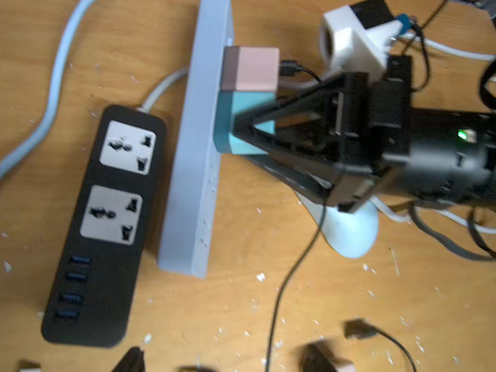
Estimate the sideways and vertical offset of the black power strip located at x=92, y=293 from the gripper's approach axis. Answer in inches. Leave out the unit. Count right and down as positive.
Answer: [-3.1, 1.4]
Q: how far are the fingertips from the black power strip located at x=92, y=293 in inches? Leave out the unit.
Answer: 4.3
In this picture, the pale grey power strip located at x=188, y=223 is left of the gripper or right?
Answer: left
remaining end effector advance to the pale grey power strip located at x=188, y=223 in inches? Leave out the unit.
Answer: 3.9
